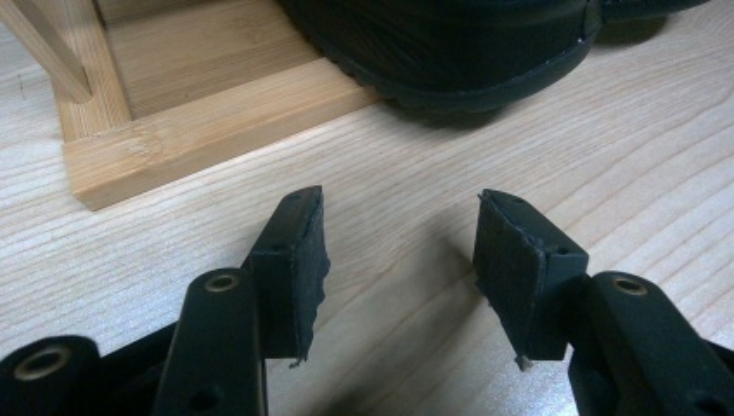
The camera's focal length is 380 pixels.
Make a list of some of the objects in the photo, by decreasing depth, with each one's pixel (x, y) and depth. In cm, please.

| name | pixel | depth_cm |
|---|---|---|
| wooden shoe rack | [151, 94] | 13.1 |
| black shoe | [433, 54] | 10.4 |

